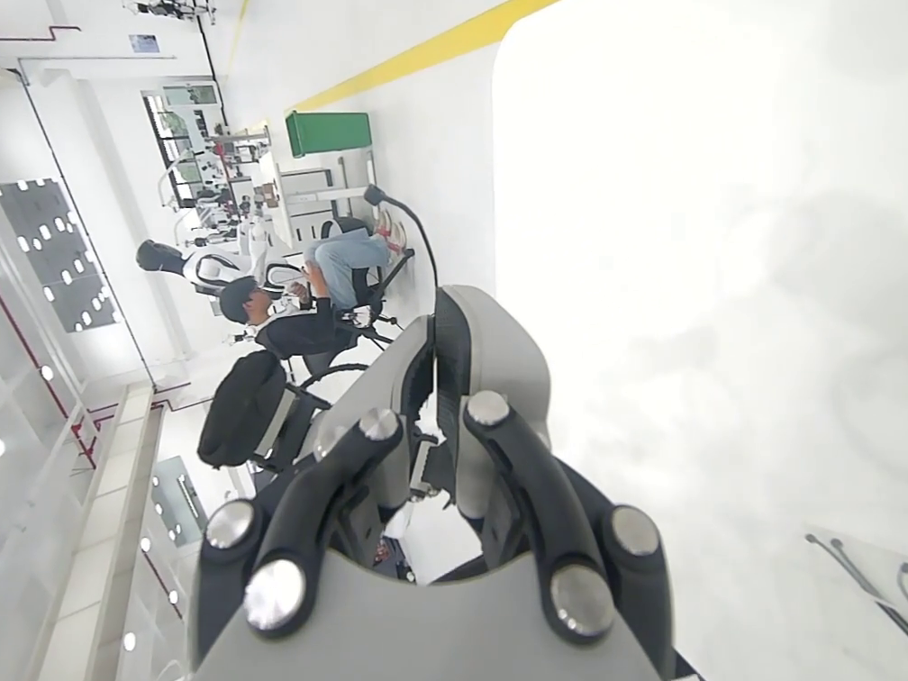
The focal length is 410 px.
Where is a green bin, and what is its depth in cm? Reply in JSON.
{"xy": [314, 132], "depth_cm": 234.8}
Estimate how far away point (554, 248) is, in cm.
41.6
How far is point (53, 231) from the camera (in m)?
5.74
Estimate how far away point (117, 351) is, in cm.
636.5
